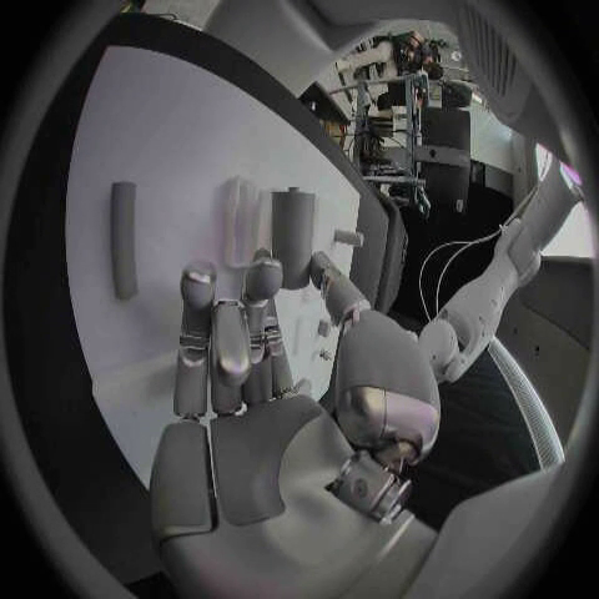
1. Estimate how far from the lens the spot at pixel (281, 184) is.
143 millimetres
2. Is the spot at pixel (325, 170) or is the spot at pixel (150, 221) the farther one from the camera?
the spot at pixel (325, 170)
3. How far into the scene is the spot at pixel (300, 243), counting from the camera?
119 millimetres
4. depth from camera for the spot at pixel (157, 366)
93 millimetres
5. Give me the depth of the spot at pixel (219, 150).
94 millimetres
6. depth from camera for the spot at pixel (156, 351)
91 millimetres
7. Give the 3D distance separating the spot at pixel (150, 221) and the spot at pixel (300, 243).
102 millimetres
